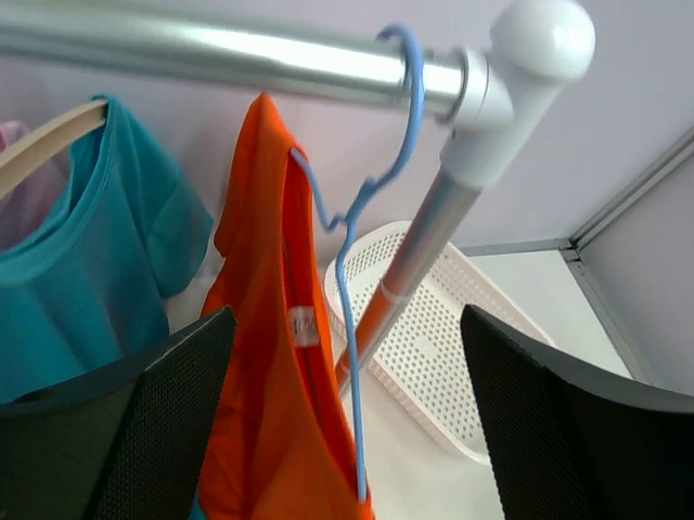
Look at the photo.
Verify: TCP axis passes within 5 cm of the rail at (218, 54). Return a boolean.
False
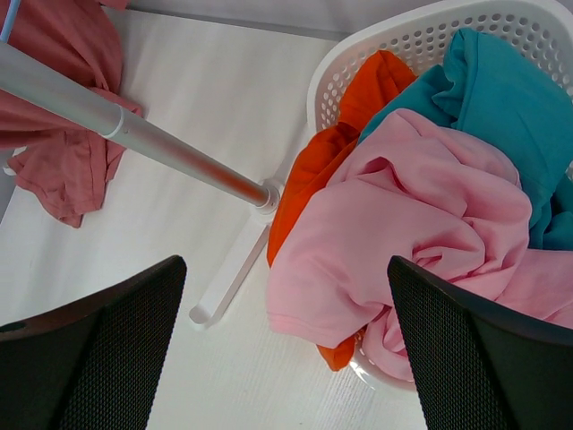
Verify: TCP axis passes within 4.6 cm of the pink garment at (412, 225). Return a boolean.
False
